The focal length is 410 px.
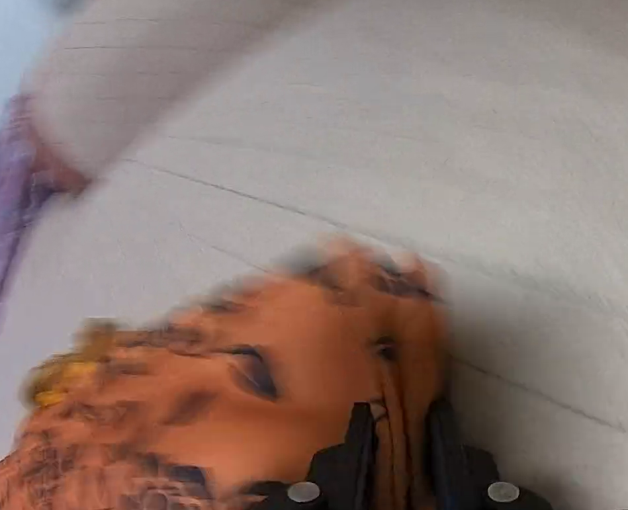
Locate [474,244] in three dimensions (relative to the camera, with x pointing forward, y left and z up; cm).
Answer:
(14.3, -6.0, 0.5)

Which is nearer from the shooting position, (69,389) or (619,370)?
(619,370)

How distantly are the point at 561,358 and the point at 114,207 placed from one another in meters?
0.438

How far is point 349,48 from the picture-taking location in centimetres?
28.0

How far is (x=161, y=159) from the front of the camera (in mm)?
387

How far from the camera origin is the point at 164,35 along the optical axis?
0.394 meters

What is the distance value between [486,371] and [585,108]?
0.408ft

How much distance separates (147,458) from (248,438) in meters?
0.064

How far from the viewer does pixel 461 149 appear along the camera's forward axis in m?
0.169

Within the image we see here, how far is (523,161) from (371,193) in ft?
0.232

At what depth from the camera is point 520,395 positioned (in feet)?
0.353

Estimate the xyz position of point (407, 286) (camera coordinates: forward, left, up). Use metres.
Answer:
(0.139, -0.033, -0.011)

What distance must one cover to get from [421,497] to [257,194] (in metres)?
0.188

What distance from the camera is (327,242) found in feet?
0.604

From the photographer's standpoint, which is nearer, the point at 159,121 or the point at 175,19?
the point at 175,19

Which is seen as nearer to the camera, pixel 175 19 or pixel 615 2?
pixel 615 2

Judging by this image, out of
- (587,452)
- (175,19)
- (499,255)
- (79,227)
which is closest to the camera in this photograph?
(587,452)

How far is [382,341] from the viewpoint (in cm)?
12.7

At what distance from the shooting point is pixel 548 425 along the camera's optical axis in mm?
98

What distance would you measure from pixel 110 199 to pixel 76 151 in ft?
0.531

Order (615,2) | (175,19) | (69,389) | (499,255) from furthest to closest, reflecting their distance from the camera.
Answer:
(175,19) → (69,389) → (615,2) → (499,255)

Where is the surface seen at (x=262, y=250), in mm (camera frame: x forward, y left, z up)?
(209, 27, 3)

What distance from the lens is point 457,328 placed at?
0.131m
